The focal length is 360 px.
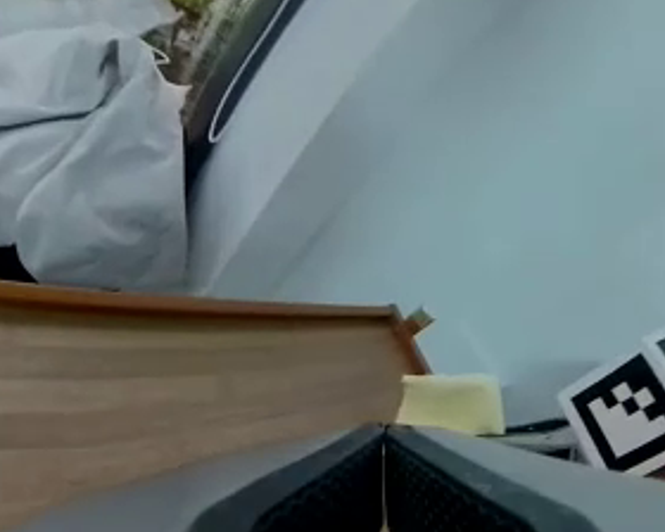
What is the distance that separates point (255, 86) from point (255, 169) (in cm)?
15.2

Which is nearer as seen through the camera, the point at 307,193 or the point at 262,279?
the point at 307,193

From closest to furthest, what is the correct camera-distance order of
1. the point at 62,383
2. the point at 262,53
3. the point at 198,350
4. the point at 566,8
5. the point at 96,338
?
the point at 62,383
the point at 96,338
the point at 198,350
the point at 566,8
the point at 262,53

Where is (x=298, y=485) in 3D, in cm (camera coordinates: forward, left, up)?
(7.4, 0.8, -4.9)

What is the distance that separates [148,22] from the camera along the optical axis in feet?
1.941

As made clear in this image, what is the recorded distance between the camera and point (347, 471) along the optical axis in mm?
88

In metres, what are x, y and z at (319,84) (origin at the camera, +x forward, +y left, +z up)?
(0.391, 0.018, 0.212)

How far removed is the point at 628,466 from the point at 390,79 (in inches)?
15.57

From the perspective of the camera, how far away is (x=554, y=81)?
0.352 m

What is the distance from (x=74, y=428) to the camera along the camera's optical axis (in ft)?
0.591

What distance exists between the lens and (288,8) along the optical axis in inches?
17.95

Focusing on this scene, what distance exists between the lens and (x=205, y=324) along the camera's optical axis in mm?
278

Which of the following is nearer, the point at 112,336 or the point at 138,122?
the point at 112,336

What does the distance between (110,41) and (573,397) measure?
56.1 cm

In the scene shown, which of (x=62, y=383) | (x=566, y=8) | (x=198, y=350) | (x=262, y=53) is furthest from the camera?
(x=262, y=53)

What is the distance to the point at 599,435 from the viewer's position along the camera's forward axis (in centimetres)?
15.6

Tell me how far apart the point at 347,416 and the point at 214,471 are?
9.58 inches

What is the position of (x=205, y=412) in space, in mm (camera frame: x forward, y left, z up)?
(237, 89, -101)

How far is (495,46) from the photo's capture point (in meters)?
0.370

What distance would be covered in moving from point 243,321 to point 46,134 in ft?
1.095

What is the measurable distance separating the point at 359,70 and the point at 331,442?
1.167ft

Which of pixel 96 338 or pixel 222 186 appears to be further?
pixel 222 186

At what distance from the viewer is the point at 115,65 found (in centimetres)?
37.8
